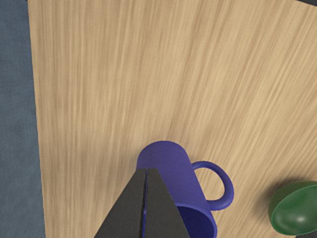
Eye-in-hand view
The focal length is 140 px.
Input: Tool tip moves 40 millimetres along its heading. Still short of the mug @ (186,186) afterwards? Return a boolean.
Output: False
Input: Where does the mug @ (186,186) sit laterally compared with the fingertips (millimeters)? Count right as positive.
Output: 37
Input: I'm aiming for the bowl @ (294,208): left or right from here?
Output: right
